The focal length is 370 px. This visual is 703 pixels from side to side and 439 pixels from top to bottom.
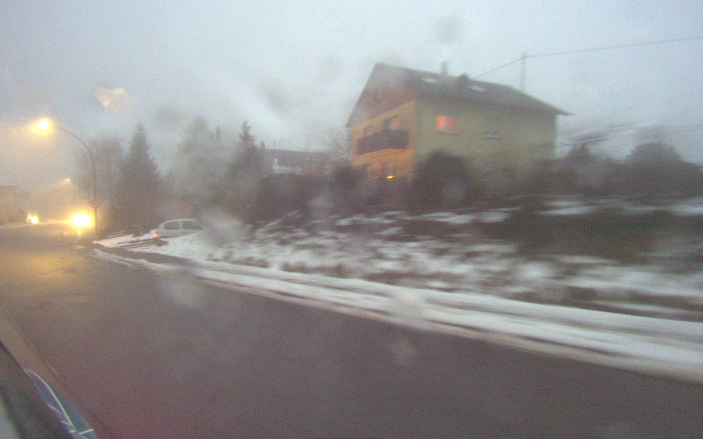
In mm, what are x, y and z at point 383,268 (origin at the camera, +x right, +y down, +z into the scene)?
(838, 1084, 8141)

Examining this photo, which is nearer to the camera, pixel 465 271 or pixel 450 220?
pixel 465 271

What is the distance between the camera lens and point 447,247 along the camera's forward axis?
7679 mm

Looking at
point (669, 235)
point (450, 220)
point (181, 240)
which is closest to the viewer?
point (669, 235)

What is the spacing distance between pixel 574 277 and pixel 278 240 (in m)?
8.14

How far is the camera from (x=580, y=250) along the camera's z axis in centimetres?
619

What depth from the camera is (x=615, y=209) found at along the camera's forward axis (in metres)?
6.16

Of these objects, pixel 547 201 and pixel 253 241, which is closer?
pixel 547 201

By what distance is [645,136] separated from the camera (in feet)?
21.0

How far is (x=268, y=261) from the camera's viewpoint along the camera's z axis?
10.8 m

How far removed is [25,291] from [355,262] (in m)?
7.62

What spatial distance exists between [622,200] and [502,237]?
2.01m

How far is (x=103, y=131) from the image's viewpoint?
97.4 inches

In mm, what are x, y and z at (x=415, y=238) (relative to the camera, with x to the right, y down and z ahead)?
(1615, 460, 8480)

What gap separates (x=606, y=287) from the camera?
5500mm

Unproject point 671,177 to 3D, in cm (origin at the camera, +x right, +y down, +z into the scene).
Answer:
(553, -67, 620)

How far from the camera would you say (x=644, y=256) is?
5602mm

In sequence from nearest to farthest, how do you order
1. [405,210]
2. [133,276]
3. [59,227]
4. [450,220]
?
[59,227], [450,220], [405,210], [133,276]

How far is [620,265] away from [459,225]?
2.90 meters

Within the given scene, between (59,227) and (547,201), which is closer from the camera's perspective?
(59,227)

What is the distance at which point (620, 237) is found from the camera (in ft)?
19.6

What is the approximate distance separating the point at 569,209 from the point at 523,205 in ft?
2.51

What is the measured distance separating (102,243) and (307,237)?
67.4ft
